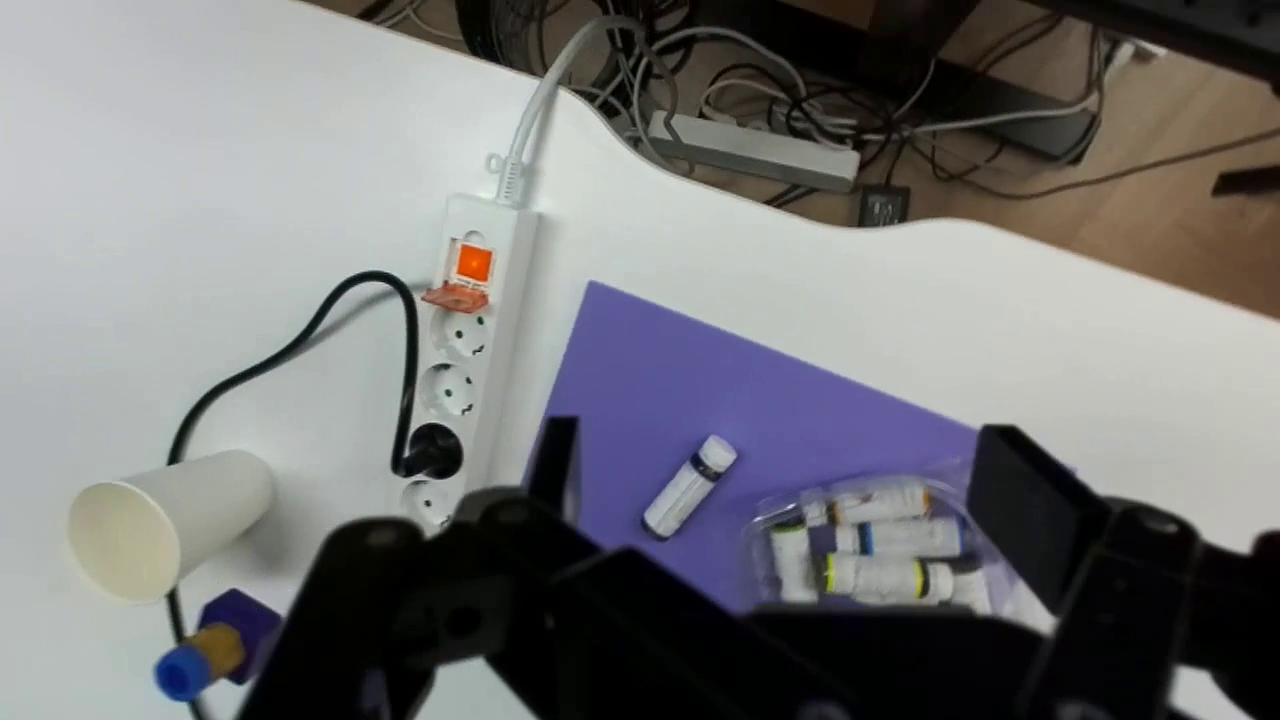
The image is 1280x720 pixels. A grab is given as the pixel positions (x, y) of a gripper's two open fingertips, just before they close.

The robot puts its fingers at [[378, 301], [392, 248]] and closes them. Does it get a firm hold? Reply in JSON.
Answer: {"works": true}

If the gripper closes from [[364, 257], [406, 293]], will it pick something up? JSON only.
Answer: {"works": false, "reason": "slips"}

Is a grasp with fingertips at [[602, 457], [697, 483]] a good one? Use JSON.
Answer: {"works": false, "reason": "finger_hits_object"}

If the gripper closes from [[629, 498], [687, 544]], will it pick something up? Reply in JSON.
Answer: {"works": true}

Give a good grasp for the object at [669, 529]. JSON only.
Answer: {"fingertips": [[663, 462], [716, 503]]}

